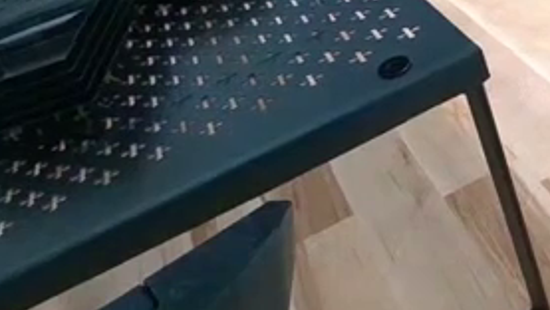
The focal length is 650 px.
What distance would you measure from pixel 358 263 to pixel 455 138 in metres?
0.093

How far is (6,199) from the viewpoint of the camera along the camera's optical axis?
200 millimetres

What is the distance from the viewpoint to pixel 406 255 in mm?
298

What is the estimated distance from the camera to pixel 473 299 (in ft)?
0.870

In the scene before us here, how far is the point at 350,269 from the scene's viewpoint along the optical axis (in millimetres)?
306

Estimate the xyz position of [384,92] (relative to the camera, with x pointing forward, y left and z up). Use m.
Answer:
(0.169, -0.029, 0.017)

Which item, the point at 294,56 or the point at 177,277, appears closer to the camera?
the point at 177,277

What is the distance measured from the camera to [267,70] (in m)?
0.199

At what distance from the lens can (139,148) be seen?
19.4 cm

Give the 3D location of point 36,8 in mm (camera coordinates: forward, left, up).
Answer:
(243, 83, 53)

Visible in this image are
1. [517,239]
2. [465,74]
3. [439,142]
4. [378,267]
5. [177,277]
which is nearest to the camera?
[177,277]

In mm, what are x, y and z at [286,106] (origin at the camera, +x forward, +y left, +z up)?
(181, -4, 14)

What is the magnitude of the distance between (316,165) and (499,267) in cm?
13.8

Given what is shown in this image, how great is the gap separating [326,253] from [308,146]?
0.159 meters

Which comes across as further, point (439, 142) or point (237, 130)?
point (439, 142)

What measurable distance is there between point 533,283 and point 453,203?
78 millimetres

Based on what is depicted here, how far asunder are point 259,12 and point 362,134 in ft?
0.262

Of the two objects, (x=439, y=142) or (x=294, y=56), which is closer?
(x=294, y=56)

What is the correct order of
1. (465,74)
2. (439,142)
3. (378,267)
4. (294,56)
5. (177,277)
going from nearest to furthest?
(177,277), (465,74), (294,56), (378,267), (439,142)

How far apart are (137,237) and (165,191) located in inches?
0.53

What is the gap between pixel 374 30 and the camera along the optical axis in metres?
0.192

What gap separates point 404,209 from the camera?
32.0cm

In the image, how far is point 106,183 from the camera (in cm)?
18.7
